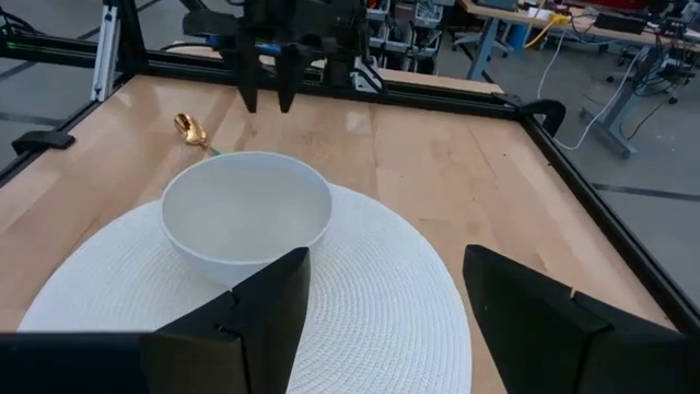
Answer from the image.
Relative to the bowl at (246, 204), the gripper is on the right.
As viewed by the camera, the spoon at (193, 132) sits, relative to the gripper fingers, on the left.
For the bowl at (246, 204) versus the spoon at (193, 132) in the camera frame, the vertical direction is down.
